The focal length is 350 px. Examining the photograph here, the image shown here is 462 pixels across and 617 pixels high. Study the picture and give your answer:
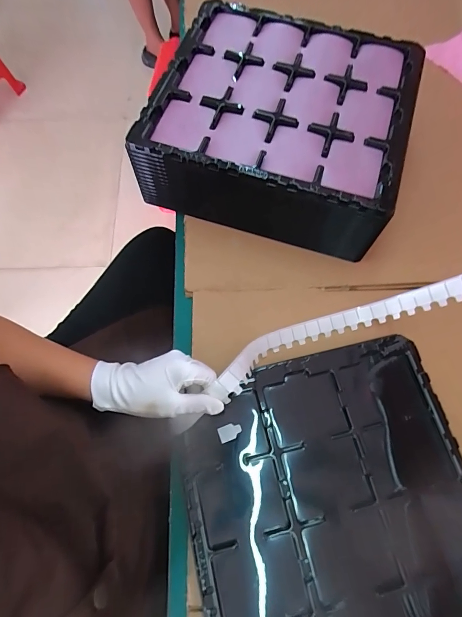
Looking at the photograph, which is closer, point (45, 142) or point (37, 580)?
point (37, 580)

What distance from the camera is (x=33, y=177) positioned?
5.317 feet

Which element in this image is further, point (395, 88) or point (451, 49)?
point (451, 49)

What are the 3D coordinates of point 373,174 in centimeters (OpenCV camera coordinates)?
(19.3, -18.1, 46.8)

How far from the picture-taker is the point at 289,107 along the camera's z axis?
0.516 metres

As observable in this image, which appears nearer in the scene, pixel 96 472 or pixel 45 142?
pixel 96 472

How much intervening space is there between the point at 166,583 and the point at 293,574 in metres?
0.166

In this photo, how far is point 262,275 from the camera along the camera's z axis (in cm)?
63.3

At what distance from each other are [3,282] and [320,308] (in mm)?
1354

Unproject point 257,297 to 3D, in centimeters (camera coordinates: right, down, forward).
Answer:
(4.1, -1.7, 54.9)

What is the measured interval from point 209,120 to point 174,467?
0.480 metres

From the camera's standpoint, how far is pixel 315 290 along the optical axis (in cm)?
54.6

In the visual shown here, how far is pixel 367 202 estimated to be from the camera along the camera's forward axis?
0.450 meters

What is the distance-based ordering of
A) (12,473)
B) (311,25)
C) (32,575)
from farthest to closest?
(311,25) > (12,473) > (32,575)

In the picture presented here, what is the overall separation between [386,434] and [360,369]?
0.284 feet

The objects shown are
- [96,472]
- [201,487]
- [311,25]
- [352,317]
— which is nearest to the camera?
[96,472]

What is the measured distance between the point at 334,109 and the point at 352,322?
12.54 inches

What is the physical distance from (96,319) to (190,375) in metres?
0.279

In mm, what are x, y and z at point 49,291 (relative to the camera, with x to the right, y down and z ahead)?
(-757, -70, 1449)

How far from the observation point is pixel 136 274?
0.654 metres

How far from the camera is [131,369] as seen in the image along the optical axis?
0.428 meters

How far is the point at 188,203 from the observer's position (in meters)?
0.566

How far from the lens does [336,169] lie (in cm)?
47.6
